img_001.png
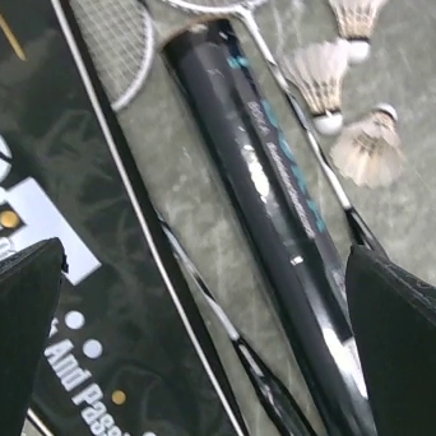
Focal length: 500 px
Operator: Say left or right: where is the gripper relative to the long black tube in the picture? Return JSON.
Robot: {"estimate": "left"}
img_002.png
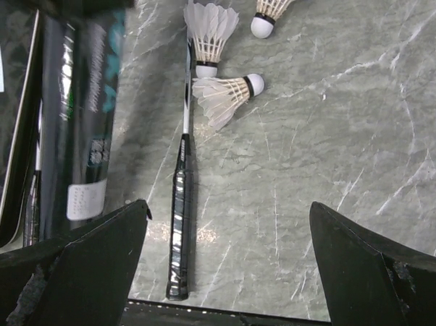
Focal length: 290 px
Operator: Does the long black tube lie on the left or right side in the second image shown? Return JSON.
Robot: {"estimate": "left"}
